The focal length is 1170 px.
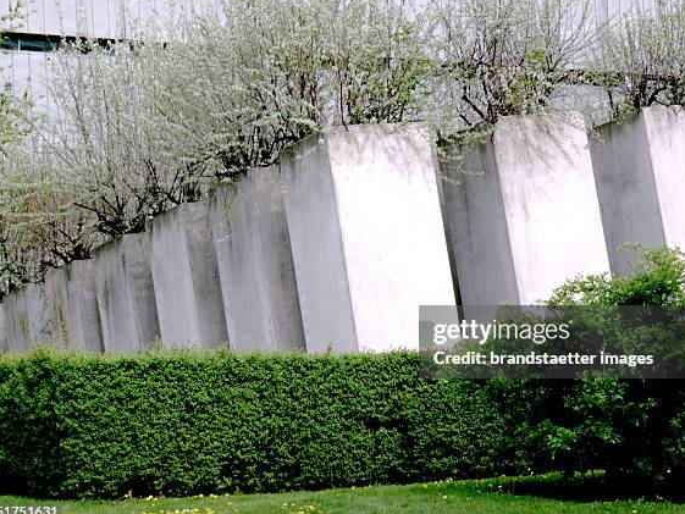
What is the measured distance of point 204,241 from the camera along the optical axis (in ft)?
58.8

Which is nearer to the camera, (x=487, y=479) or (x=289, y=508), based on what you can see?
(x=289, y=508)

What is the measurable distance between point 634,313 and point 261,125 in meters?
6.35

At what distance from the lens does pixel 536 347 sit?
1087 cm

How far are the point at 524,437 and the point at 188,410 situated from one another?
11.8 feet

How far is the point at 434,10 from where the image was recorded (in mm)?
15982

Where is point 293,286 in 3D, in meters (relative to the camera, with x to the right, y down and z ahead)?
(-0.69, 0.42, 16.60)

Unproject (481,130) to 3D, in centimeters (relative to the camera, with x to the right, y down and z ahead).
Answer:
(186, -170, 1558)

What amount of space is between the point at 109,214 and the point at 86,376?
8.44 m

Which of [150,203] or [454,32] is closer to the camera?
[454,32]

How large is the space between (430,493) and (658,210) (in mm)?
6722

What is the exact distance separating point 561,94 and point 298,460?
7232mm

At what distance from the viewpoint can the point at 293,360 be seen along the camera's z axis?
1275cm

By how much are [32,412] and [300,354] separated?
294 centimetres

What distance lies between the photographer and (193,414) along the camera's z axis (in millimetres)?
12392

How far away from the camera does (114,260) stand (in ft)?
67.6

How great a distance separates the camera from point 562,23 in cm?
1697

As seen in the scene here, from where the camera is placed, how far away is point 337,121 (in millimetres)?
14770

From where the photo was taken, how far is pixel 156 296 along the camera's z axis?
19358 mm

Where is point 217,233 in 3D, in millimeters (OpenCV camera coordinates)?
(-1848, -344, 17357)

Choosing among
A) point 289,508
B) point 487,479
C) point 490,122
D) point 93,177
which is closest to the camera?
point 289,508

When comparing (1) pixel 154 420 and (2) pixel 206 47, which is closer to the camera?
(1) pixel 154 420

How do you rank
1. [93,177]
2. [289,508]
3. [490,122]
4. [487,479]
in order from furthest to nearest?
[93,177]
[490,122]
[487,479]
[289,508]
